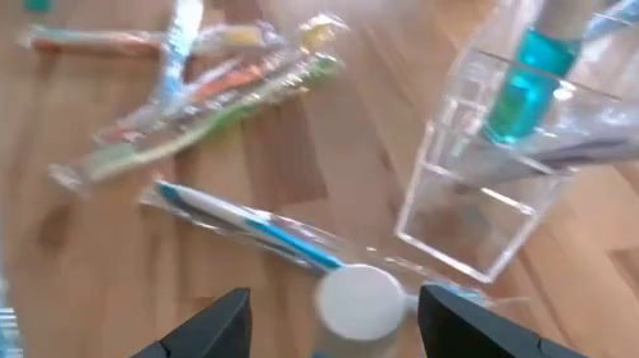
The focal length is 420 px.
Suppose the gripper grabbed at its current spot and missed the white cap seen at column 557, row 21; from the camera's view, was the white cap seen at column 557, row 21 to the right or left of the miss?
right

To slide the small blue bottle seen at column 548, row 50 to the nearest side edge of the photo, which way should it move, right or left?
right

